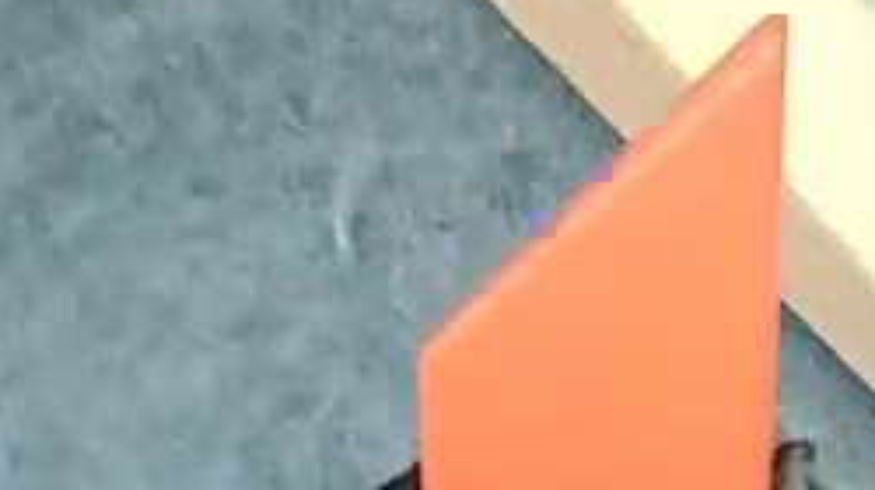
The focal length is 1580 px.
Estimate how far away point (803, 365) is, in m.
0.223
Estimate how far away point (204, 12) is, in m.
0.207
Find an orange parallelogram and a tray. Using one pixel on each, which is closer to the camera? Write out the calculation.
Orange parallelogram: pixel (610, 449), depth ≈ 12.6 cm
Tray: pixel (575, 12), depth ≈ 19.7 cm
Depths: 12.6 < 19.7
Closer: orange parallelogram
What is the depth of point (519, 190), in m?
0.215
